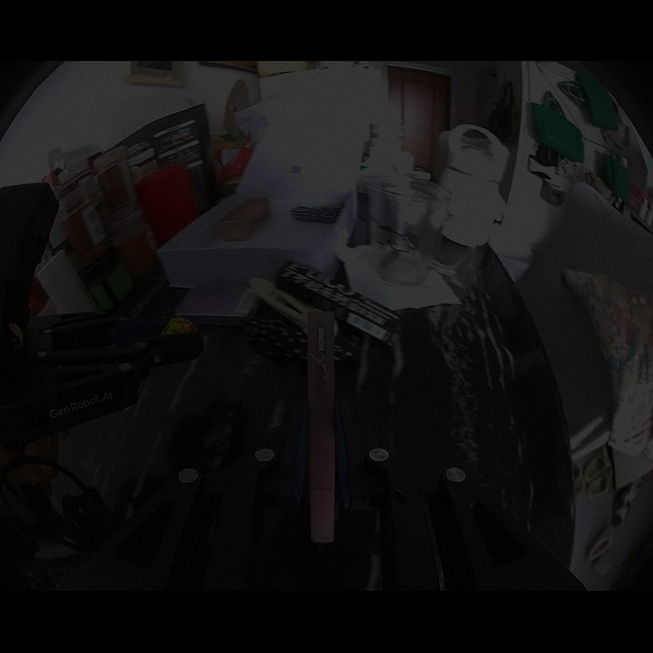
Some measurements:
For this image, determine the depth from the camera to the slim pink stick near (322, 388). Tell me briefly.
I'd estimate 11.6 cm.
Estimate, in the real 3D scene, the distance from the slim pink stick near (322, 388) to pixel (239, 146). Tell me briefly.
About 76.3 cm.
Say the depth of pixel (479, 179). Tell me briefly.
It's 24.4 cm away.
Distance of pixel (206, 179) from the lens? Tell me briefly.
The depth is 40.4 cm.
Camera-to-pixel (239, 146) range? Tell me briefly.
Looks like 54.4 cm.
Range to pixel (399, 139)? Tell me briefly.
I'd say 41.1 cm.
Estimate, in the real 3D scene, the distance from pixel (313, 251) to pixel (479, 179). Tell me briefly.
Close to 26.8 cm.
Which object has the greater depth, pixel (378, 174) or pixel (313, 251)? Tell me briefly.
I think pixel (378, 174).
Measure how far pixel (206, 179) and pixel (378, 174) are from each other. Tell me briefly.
35.9 cm
